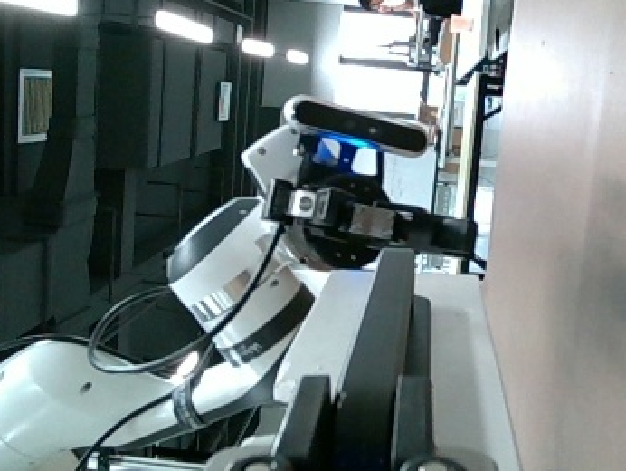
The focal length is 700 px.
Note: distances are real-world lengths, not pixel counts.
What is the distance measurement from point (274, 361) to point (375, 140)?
0.616 feet

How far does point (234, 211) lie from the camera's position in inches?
21.82

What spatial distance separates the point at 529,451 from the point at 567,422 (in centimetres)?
21.3

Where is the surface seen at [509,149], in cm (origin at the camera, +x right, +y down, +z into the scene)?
(36.5, -15.9, 126.3)

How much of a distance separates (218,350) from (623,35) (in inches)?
16.73

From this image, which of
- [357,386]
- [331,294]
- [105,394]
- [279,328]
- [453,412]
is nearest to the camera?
[357,386]

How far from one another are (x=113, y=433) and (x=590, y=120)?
0.52 m

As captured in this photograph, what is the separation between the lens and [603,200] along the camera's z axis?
58.0cm

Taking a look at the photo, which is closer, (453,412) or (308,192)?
(453,412)

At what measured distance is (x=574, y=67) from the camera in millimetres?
737

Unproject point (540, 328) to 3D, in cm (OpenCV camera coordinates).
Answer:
(27.7, 11.4, 84.1)

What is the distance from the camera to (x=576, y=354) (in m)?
0.64

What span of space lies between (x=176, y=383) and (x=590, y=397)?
1.155ft

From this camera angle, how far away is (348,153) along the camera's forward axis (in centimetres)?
47.7

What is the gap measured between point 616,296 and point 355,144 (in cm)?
24.3

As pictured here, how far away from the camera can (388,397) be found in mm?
157

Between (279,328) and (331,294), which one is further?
(279,328)

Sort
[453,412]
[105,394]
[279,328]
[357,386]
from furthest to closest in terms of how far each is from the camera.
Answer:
[105,394]
[279,328]
[453,412]
[357,386]

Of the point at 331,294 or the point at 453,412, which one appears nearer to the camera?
the point at 453,412

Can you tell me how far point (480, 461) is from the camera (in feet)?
0.49

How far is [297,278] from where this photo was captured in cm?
53.4

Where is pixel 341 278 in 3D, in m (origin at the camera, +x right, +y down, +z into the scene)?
(0.012, 0.017, 0.296)

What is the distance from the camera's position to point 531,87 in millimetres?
1061
